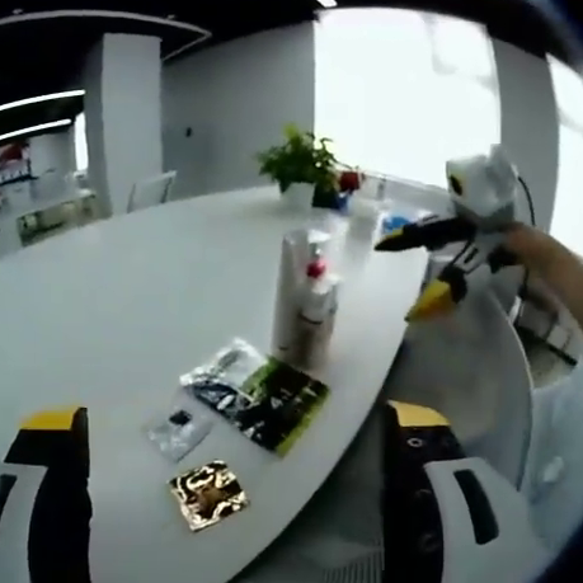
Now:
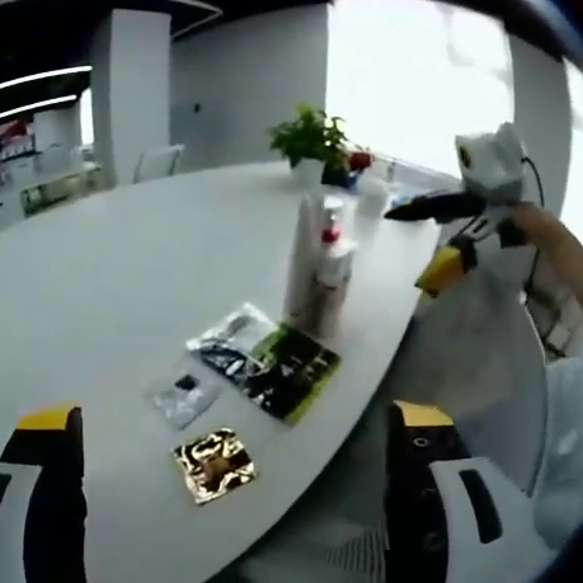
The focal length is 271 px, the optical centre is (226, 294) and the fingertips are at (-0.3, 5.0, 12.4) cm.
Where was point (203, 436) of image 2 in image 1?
[197, 468]
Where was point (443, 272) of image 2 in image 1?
[433, 307]
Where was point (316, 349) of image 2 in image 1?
[305, 381]
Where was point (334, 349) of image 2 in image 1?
[323, 380]
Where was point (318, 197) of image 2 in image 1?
[301, 234]
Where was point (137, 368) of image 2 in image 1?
[133, 403]
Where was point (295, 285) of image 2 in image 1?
[281, 320]
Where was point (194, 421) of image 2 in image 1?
[188, 454]
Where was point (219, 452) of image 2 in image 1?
[212, 482]
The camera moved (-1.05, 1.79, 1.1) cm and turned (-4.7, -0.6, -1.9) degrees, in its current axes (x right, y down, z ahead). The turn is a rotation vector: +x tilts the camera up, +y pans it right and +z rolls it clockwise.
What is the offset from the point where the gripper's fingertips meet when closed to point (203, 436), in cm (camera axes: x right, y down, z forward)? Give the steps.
Match in image 1: (197, 468)
Lens distortion: too large to triangulate
Depth by eye ~ 23.1 cm
Right of the camera ~ -2.1 cm
Down from the camera ~ 13.5 cm
Offset = (right, down, depth) - fingertips = (-2.1, 13.5, 23.1) - (-0.3, 5.0, 12.4) = (-1.8, 8.5, 10.7) cm
Is that point where the fingertips would close? no
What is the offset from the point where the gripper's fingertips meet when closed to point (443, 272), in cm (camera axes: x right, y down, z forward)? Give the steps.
Match in image 1: (433, 307)
Lens distortion: too large to triangulate
Depth by eye ~ 18.7 cm
Right of the camera ~ 19.9 cm
Down from the camera ~ -2.0 cm
Offset = (right, down, depth) - fingertips = (19.9, -2.0, 18.7) - (-0.3, 5.0, 12.4) = (20.2, -7.0, 6.3) cm
Is that point where the fingertips would close? no
